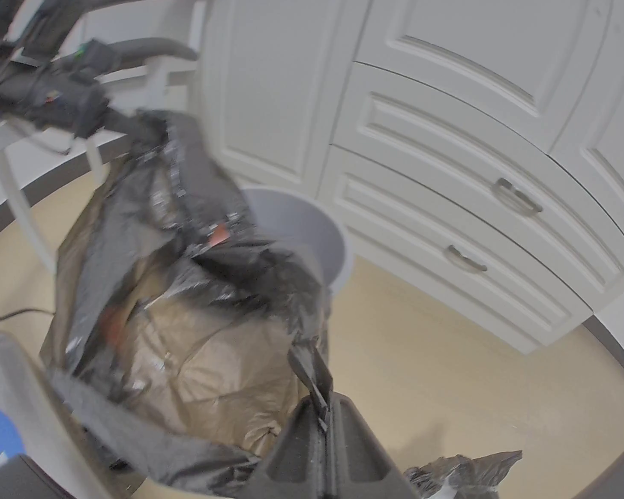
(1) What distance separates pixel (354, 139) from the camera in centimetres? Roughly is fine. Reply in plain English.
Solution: Somewhere near 45 centimetres.
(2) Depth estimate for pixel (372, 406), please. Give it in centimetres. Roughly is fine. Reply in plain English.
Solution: Around 33 centimetres.
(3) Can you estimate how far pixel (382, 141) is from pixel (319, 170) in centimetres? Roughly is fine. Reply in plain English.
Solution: About 17 centimetres, straight-line.
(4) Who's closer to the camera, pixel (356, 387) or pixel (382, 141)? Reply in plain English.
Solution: Pixel (356, 387), by the look of it.
